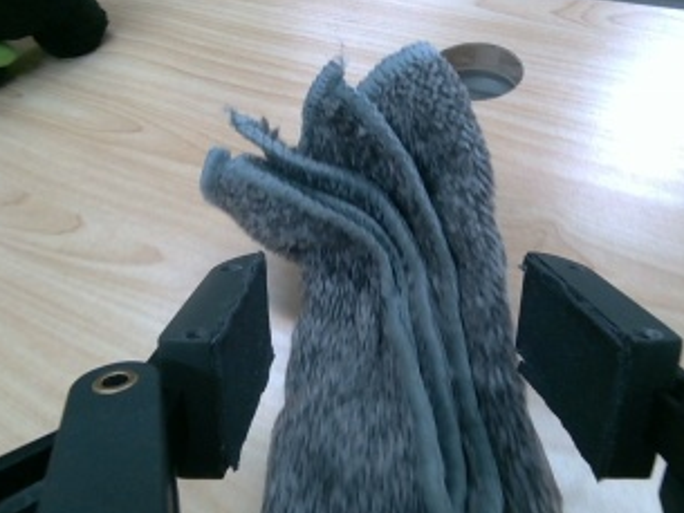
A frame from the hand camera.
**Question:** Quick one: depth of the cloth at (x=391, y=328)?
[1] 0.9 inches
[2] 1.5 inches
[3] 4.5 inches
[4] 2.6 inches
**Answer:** 3

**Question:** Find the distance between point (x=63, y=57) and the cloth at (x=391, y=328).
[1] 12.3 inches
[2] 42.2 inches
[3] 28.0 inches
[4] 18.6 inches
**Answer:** 1

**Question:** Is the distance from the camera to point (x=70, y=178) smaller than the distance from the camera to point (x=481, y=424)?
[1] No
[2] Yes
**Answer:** 1

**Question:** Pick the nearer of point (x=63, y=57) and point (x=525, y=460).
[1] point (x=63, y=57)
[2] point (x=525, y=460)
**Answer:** 2

